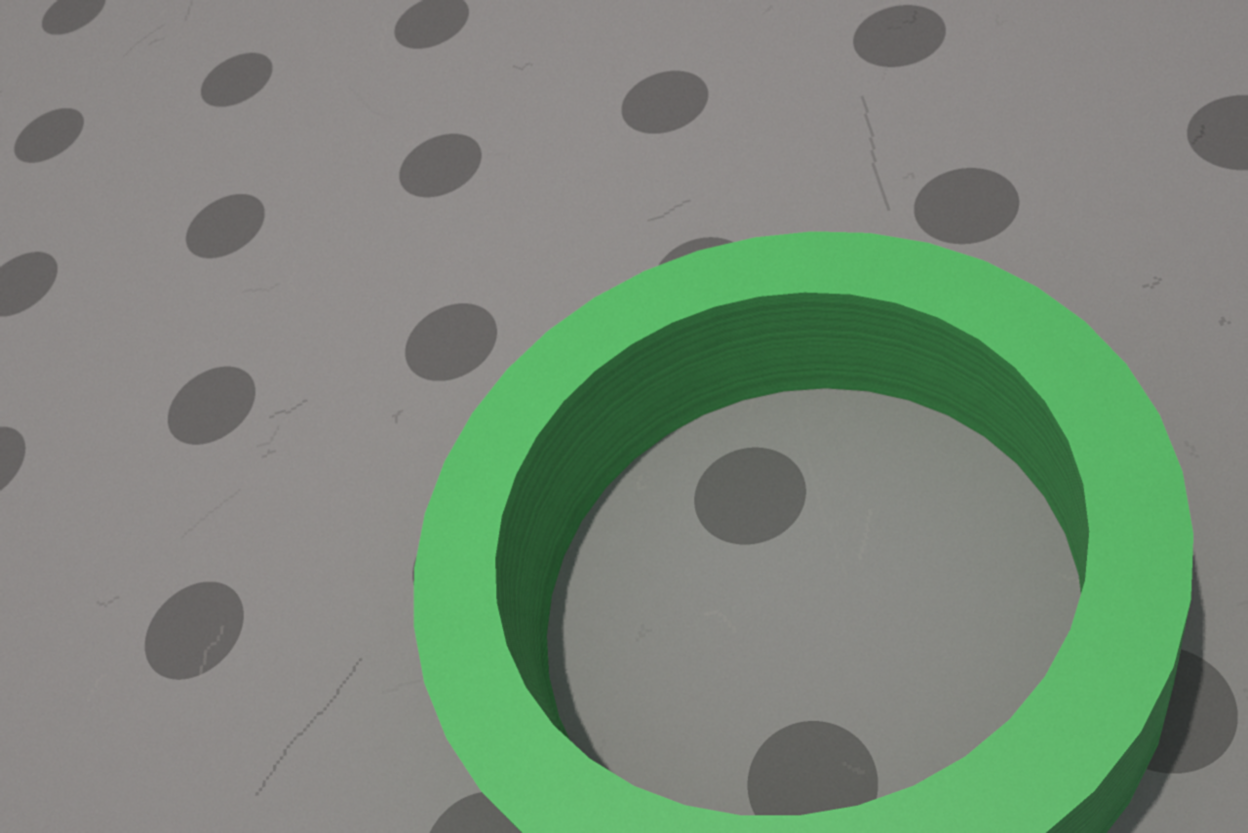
Question: What's the distance to the spot at (x=776, y=361) from the camera position?
(a) 207 mm
(b) 47 mm
(c) 435 mm
(d) 98 mm
Answer: (a)

Question: Distance of the spot at (x=487, y=568) from the lens?
(a) 179 mm
(b) 299 mm
(c) 498 mm
Answer: (a)

Question: how far the spot at (x=1040, y=805) from the spot at (x=784, y=288)
(a) 167 mm
(b) 81 mm
Answer: (b)

Question: Find the distance between the spot at (x=470, y=659) and the camera.
(a) 172 mm
(b) 50 mm
(c) 92 mm
Answer: (a)

Question: What's the distance from my viewpoint to the spot at (x=1240, y=221)?
(a) 446 mm
(b) 99 mm
(c) 210 mm
(d) 946 mm
Answer: (c)

Question: What's nearer the camera in this picture, the spot at (x=781, y=807) or the spot at (x=1040, y=805)?
(a) the spot at (x=1040, y=805)
(b) the spot at (x=781, y=807)
Answer: (a)

